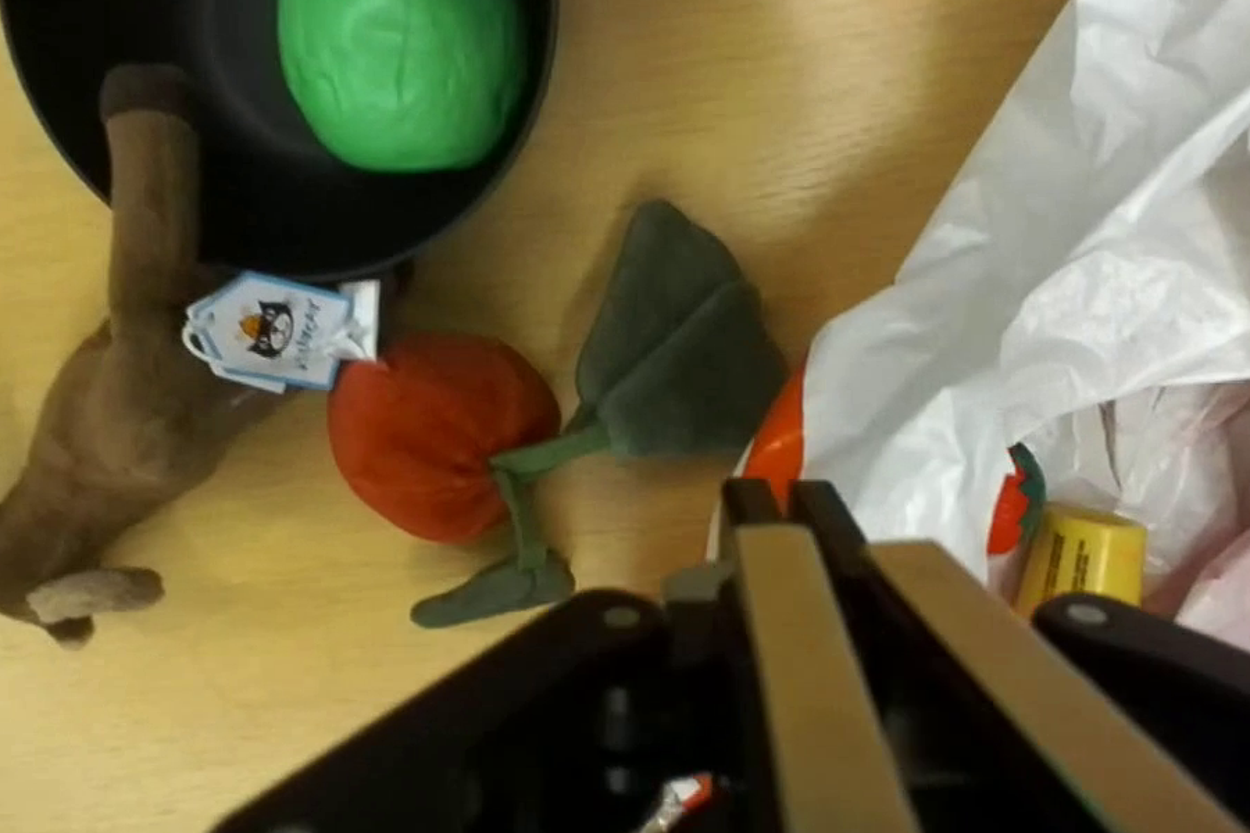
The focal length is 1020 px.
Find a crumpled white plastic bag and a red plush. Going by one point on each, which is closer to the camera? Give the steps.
Crumpled white plastic bag: pixel (956, 361), depth ≈ 27.7 cm
Red plush: pixel (440, 438), depth ≈ 34.7 cm
Comparison: 27.7 < 34.7
Closer to the camera: crumpled white plastic bag
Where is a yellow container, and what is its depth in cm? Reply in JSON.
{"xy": [1086, 553], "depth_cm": 37.9}
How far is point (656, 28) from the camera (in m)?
0.369
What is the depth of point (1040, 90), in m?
0.302
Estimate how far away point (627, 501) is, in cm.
41.6
